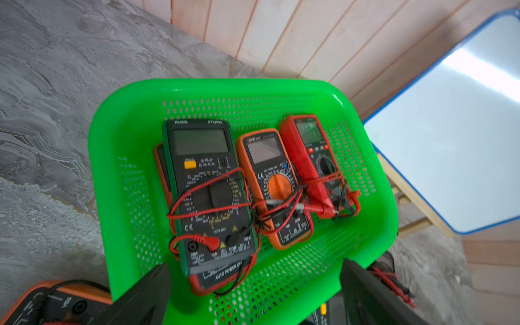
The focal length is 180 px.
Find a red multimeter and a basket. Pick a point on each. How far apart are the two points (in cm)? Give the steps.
Red multimeter: pixel (307, 146), depth ≈ 30.3 cm
Basket: pixel (293, 279), depth ≈ 22.8 cm
Difference in the image plane ≈ 16.8 cm
Depth difference = 30.3 − 22.8 = 7.5 cm
Total distance = √(difference in the image plane² + depth difference²) = √(16.8² + 7.5²) = 18.4 cm
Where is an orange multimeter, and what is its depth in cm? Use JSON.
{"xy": [264, 160], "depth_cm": 27.9}
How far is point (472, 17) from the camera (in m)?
0.284
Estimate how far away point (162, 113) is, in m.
0.214
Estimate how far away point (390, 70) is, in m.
0.371
